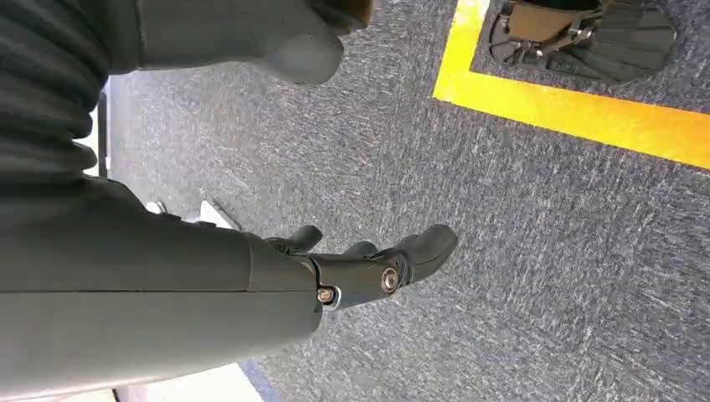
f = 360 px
Distance (the spot at column 220, row 74, the spot at column 300, row 150) (mm)	554
larger camera distance the spot at column 580, row 340 or the spot at column 220, row 74	spot at column 220, row 74
depth to the spot at column 425, row 287 (mm)	747
depth separation the spot at column 463, row 379 to the spot at column 300, row 150 (mm)	297
depth to the spot at column 299, row 156 (mm)	1014
